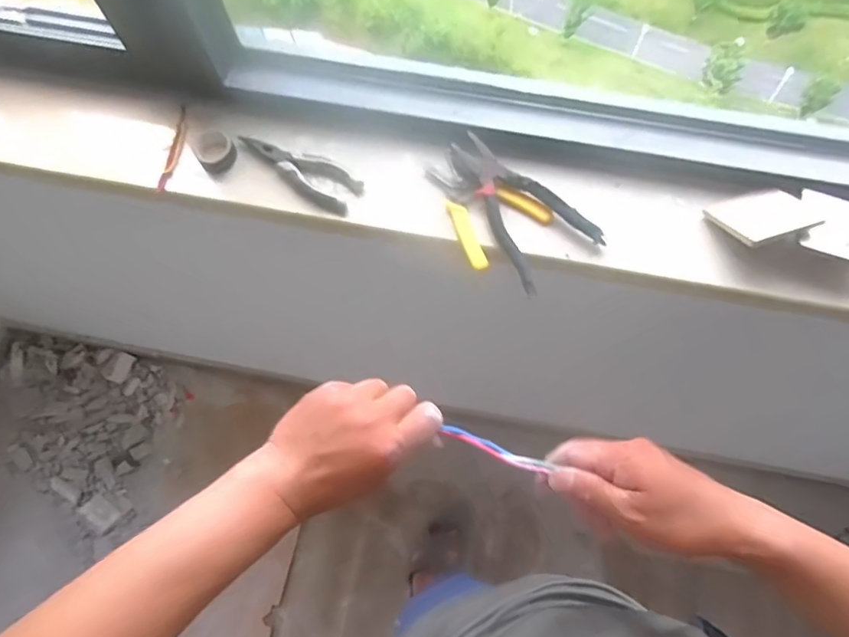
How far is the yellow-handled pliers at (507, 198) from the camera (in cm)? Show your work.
Edges: (424, 167), (490, 263)
Real size across the view ~ 13.4 cm
Size in the image = sqrt((490 - 424)**2 + (263 - 167)**2) = 116 px
Focal length ~ 530 px
Distance = focal length * real size / size in the image = 530 * 13.4 / 116 = 61.2 cm
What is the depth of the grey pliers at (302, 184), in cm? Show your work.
Edges: (238, 136), (347, 214)
Real size across the view ~ 15.6 cm
Size in the image = sqrt((347 - 238)**2 + (214 - 136)**2) = 134 px
Distance = focal length * real size / size in the image = 530 * 15.6 / 134 = 61.7 cm
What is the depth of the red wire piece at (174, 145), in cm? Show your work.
Edges: (186, 106), (160, 192)
Real size across the view ~ 10.6 cm
Size in the image = sqrt((186 - 160)**2 + (192 - 106)**2) = 90 px
Distance = focal length * real size / size in the image = 530 * 10.6 / 90 = 62.4 cm
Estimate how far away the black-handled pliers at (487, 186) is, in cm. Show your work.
Edges: (450, 157), (533, 285)
Real size across the view ~ 17.3 cm
Size in the image = sqrt((533 - 450)**2 + (285 - 157)**2) = 153 px
Distance = focal length * real size / size in the image = 530 * 17.3 / 153 = 59.9 cm
